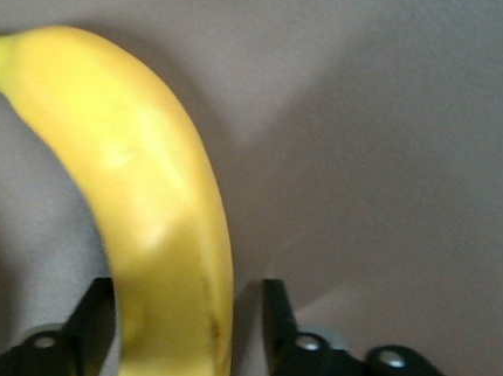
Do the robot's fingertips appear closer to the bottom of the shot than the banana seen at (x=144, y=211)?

Yes.

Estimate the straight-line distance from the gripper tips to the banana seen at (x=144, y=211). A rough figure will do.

6 centimeters.

